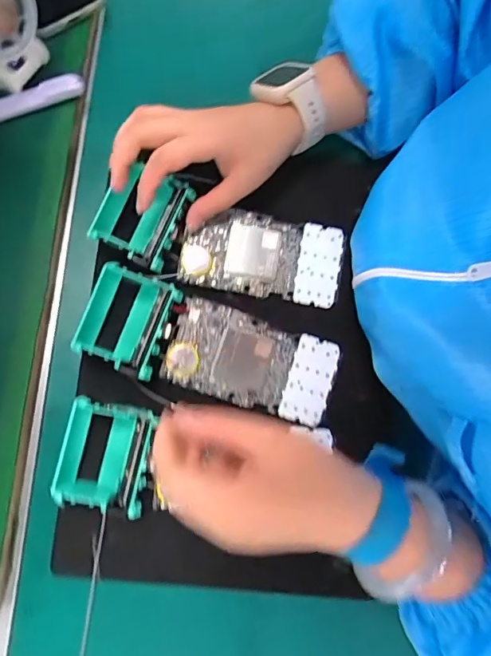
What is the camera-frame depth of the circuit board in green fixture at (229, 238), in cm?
36.6
